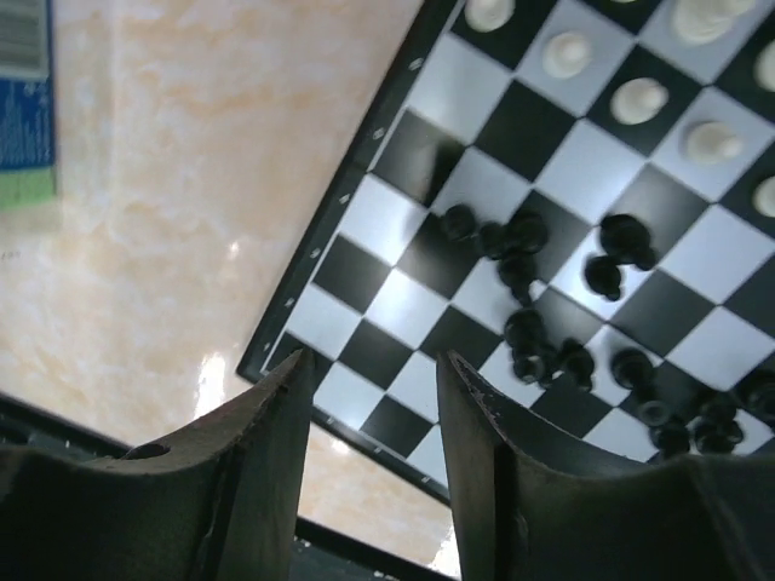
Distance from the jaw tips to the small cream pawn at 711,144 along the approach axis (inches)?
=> 2.9
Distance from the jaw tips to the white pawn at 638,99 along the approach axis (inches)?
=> 3.4
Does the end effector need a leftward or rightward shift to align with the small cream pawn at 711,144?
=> right
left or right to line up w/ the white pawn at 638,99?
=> right
